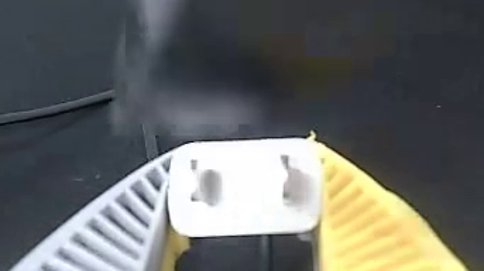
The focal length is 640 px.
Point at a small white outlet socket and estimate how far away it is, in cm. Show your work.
Location: (244, 188)
Opposite edges: (166, 191), (320, 186)
Span in the image = sqrt((320 - 166)**2 + (191 - 186)**2) = 154 px
Real span ~ 2.6 cm
Depth = focal length * real span / span in the image = 640 * 2.6 / 154 = 10.8 cm
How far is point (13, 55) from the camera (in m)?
0.36
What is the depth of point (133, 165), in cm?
28.6
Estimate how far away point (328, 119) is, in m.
0.29
